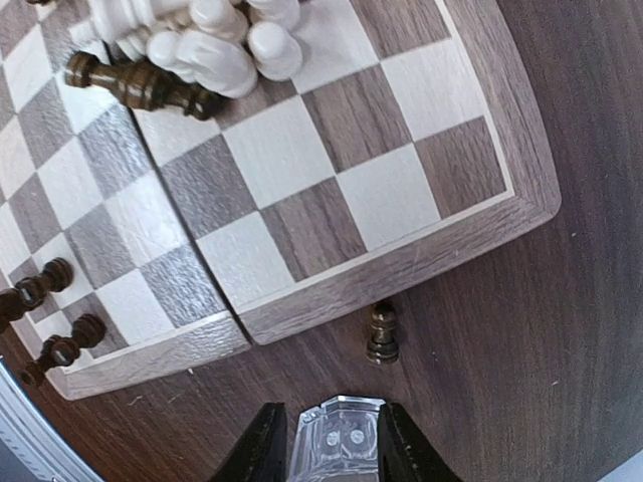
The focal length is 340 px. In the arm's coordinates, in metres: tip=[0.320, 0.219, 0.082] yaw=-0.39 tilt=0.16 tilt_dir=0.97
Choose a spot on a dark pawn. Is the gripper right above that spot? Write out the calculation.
Dark pawn: at (38, 285)
Going straight down, the gripper lands at: (326, 315)
Gap right in the picture ≈ -0.120 m
Gap up in the picture ≈ 0.033 m
Picture right, in the arm's axes = (cos(yaw), sin(yaw)) = (cos(-0.39), sin(-0.39)) = (0.925, -0.380)
Picture up, in the arm's axes = (-sin(yaw), cos(yaw)) = (0.380, 0.925)
Move = gap right × picture right + gap up × picture up = -0.120 × (0.925, -0.380) + 0.033 × (0.380, 0.925) = (-0.098, 0.076) m
Goal = tip + move = (0.320, 0.219) + (-0.098, 0.076) = (0.222, 0.295) m
Length of the move = √((-0.098)² + 0.076²) = 0.124 m
Lined up (within 0.02 m)? 0.124 ≥ 0.02, so no
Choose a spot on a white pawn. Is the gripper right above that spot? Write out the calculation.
White pawn: at (275, 49)
Going straight down, the gripper lands at: (326, 315)
Gap right in the picture ≈ -0.013 m
Gap up in the picture ≈ 0.105 m
Picture right, in the arm's axes = (cos(yaw), sin(yaw)) = (cos(-0.39), sin(-0.39)) = (0.925, -0.380)
Picture up, in the arm's axes = (-sin(yaw), cos(yaw)) = (0.380, 0.925)
Move = gap right × picture right + gap up × picture up = -0.013 × (0.925, -0.380) + 0.105 × (0.380, 0.925) = (0.028, 0.102) m
Goal = tip + move = (0.320, 0.219) + (0.028, 0.102) = (0.348, 0.321) m
Length of the move = √(0.028² + 0.102²) = 0.106 m
Lined up (within 0.02 m)? 0.106 ≥ 0.02, so no
